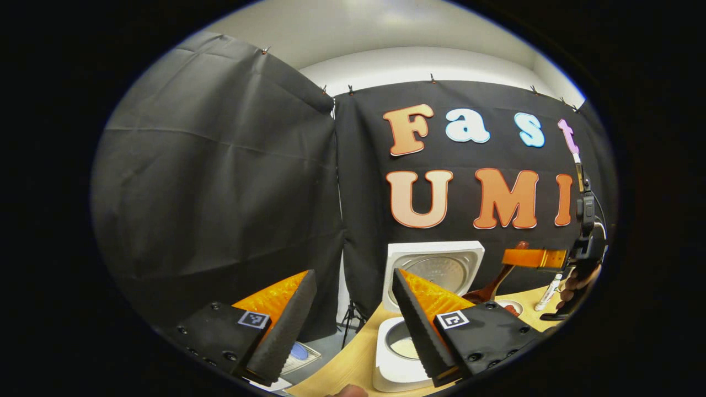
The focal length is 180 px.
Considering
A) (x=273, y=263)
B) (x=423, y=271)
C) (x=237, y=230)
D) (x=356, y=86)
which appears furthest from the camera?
(x=356, y=86)

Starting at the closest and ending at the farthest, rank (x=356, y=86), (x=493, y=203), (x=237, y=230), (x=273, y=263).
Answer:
(x=237, y=230)
(x=273, y=263)
(x=493, y=203)
(x=356, y=86)

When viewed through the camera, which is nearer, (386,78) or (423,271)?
(423,271)

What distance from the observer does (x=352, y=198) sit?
3.329ft

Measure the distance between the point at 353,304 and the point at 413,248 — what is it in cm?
102.9

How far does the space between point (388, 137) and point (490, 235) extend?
0.791 metres

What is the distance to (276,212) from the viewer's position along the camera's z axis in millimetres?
589

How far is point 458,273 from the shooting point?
338mm

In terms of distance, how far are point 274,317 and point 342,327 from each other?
59.77 inches

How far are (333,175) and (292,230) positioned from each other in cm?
47.5

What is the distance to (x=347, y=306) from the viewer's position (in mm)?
1082

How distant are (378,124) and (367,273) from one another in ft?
3.364

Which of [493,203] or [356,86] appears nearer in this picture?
[493,203]

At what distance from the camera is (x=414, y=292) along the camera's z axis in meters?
0.107

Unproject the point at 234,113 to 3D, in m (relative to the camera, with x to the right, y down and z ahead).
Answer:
(-0.386, -0.318, 0.409)

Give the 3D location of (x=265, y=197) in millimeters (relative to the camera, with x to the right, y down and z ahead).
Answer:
(-298, -12, 545)

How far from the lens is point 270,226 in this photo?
561 mm

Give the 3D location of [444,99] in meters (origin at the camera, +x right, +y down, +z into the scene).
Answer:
(0.522, -0.652, 0.750)

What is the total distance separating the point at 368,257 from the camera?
1.003 metres

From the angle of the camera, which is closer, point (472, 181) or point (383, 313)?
point (383, 313)

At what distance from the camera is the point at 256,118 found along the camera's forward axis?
50.6 cm

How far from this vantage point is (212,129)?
34.5 cm

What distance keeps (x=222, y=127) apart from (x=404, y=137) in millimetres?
841
